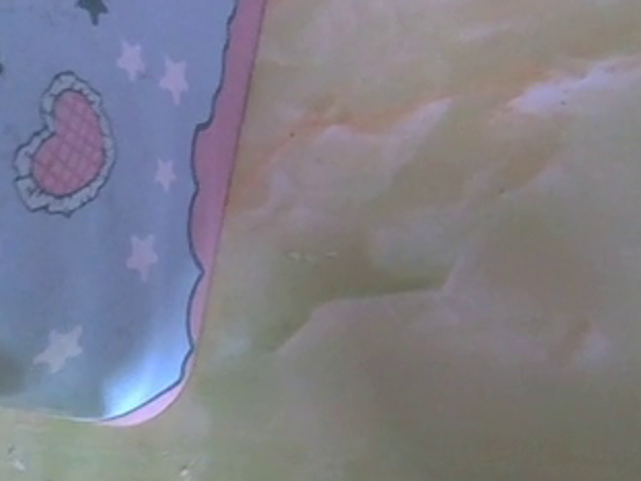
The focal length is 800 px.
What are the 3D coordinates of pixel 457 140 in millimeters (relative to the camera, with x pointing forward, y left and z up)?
(118, -20, 14)

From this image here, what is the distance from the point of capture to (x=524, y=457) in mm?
100

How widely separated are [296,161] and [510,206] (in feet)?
0.115

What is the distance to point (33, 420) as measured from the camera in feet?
0.432

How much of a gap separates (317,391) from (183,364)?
0.022 metres

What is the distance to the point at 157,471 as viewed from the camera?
0.119 m

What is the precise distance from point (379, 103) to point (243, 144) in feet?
0.077

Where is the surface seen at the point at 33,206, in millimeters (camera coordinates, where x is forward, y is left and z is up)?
(91, 33, 4)

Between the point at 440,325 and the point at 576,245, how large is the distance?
21mm

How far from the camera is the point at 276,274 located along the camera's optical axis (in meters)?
0.123

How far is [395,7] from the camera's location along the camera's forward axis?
130mm

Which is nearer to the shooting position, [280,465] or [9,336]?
[9,336]

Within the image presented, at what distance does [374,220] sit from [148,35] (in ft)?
0.134

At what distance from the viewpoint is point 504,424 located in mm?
102

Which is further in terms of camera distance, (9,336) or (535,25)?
(535,25)

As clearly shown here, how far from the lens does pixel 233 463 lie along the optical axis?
0.115 m

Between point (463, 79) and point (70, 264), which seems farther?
point (463, 79)

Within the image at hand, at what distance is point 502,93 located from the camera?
0.387 ft

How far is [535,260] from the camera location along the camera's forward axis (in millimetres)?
108

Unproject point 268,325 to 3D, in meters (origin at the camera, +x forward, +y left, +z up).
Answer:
(0.120, 0.008, -0.013)
